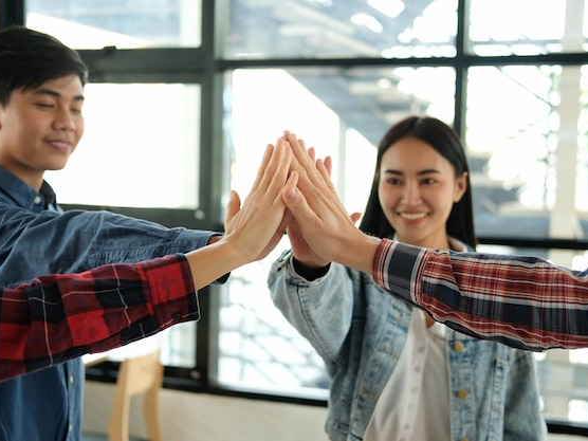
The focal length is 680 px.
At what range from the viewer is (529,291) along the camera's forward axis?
0.93 meters

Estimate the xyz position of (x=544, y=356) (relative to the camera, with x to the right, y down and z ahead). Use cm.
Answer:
(98, 53, 265)

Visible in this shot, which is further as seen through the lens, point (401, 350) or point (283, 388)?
point (283, 388)

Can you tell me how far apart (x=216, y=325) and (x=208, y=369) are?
0.20 metres

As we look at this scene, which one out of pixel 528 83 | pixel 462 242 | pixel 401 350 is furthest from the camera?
pixel 528 83

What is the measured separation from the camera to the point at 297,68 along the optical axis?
288cm

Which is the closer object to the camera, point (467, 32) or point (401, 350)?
point (401, 350)

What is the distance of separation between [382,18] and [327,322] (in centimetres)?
181

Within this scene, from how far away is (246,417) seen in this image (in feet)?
9.59

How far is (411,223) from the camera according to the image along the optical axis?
4.92 feet

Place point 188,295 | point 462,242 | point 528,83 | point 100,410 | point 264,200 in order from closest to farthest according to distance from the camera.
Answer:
point 188,295, point 264,200, point 462,242, point 528,83, point 100,410

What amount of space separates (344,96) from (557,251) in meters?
1.07

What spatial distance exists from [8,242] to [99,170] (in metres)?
1.98

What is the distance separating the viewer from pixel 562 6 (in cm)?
255

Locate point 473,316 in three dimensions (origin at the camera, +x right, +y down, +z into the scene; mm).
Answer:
(246, 132, 933)

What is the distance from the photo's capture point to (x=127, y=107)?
303 centimetres

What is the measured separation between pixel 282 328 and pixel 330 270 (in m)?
1.79

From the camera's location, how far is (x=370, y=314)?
1.40 meters

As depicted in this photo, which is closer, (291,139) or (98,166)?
(291,139)

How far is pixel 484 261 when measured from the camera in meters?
0.97

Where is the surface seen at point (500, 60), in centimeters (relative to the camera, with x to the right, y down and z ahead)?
(78, -61, 258)

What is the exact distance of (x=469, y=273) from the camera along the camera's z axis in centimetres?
95

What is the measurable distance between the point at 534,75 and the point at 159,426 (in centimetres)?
205
